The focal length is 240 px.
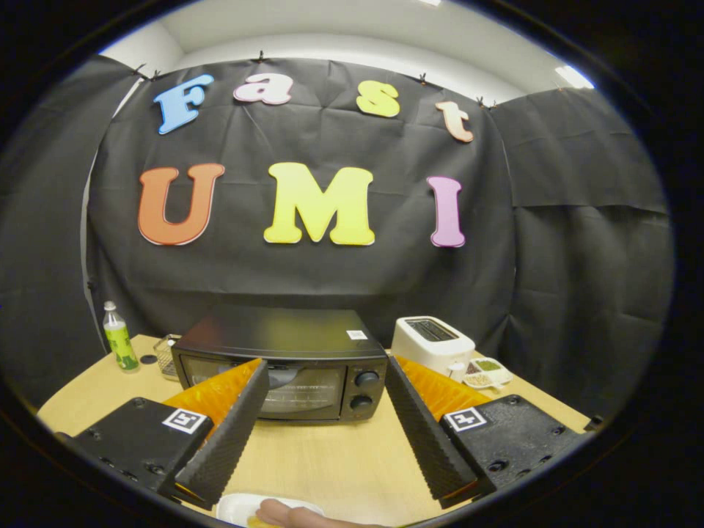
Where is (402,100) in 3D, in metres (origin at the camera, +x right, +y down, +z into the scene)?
(0.259, -0.869, 0.842)

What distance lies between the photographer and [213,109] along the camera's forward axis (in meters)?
0.617

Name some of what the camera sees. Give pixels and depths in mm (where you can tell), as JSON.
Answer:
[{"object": "small wire basket", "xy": [167, 356]}, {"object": "light wooden table", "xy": [321, 458]}, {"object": "square black-and-white marker tag", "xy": [186, 420], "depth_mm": 53}, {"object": "white plate", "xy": [240, 507]}, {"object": "white slot toaster", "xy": [433, 342], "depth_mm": 426}, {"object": "small white sticker", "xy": [356, 334], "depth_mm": 389}]

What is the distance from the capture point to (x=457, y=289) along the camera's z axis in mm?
871

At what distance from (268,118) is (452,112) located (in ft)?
2.898

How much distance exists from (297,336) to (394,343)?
28.3 cm

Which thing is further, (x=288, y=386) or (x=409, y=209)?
(x=409, y=209)

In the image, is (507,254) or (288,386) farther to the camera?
(507,254)

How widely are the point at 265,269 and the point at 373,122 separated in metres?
0.770

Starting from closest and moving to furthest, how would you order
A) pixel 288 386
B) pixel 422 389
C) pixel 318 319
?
pixel 422 389, pixel 288 386, pixel 318 319

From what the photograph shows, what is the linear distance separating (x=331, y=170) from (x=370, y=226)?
259 mm

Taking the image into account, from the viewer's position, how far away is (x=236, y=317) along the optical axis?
412mm

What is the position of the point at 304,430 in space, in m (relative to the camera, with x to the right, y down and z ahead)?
(-0.076, 0.342, 0.326)

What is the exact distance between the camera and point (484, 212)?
35.59 inches

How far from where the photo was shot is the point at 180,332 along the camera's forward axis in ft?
1.919

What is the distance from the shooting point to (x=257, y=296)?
25.61 inches

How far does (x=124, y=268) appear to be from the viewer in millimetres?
522

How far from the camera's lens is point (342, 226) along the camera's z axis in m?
0.742
